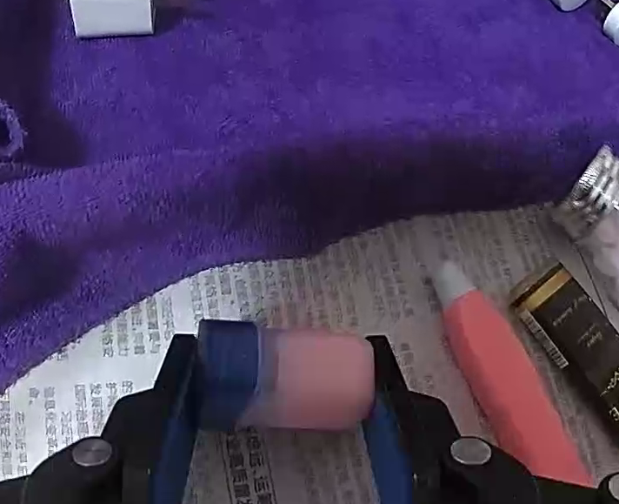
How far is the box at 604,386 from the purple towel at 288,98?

0.13 m.

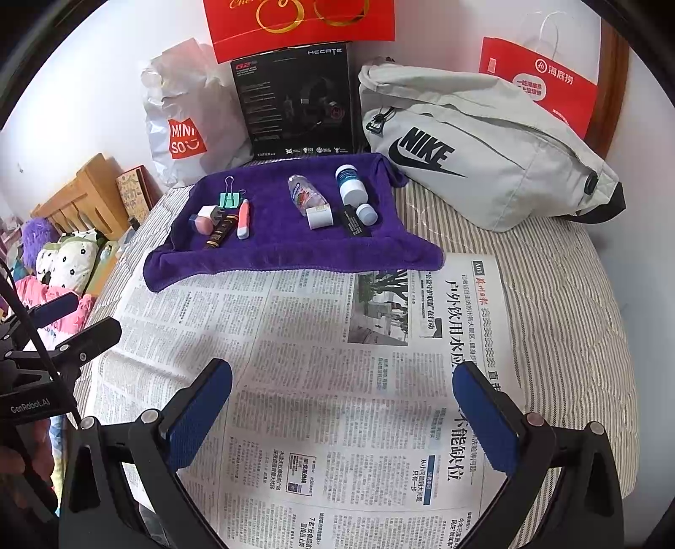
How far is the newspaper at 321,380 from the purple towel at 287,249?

0.15 m.

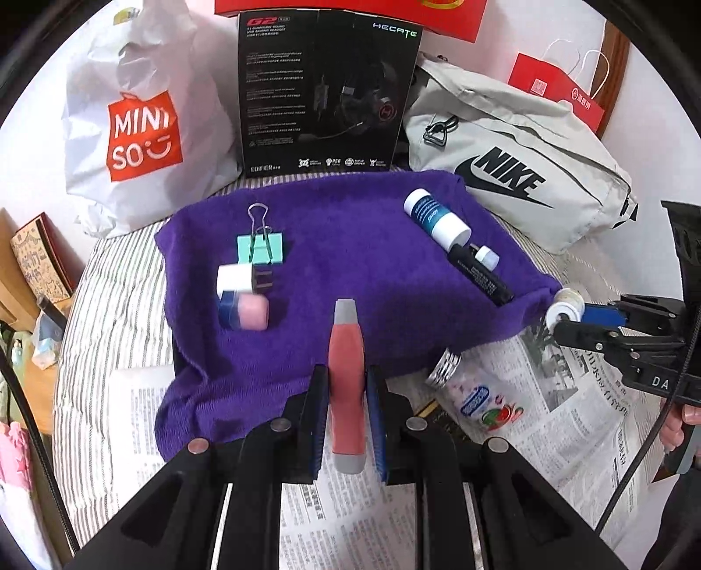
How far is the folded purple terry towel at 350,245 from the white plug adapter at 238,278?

0.12 m.

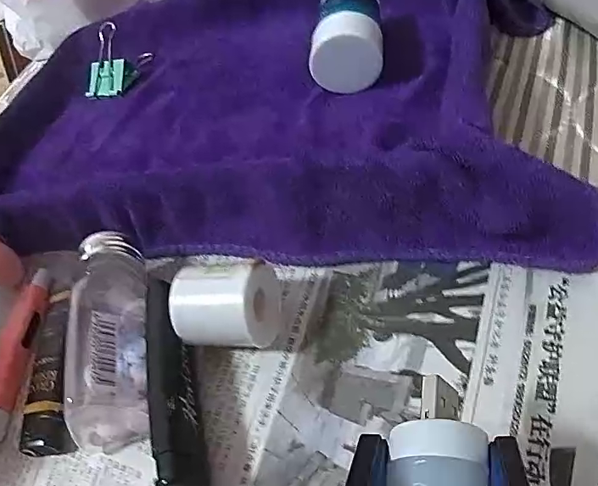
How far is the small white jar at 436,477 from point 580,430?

0.06 m.

